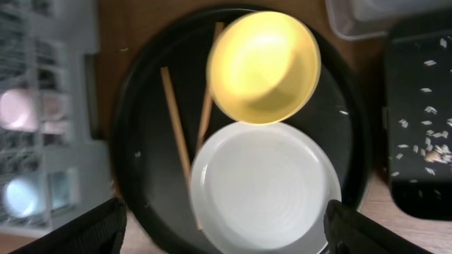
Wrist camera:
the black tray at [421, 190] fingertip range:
10.0 inches
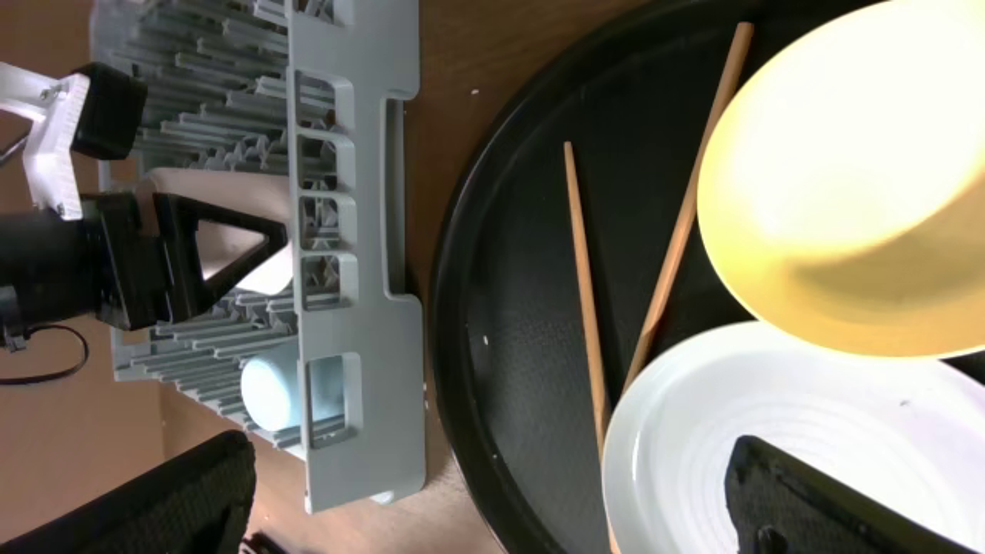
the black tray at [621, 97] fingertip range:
9.3 inches
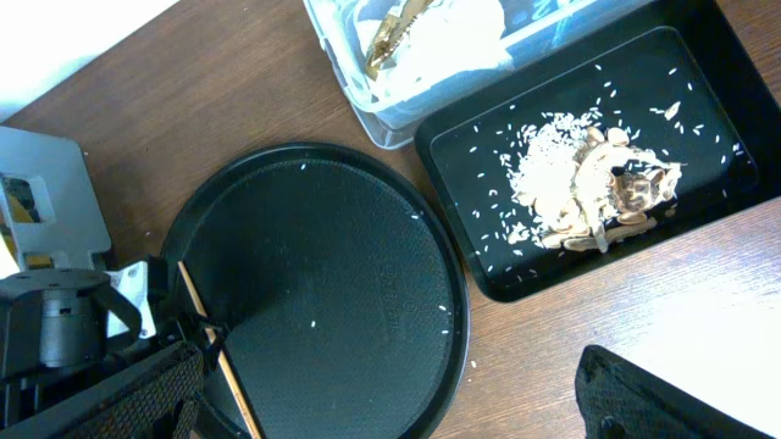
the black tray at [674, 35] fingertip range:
16.9 inches
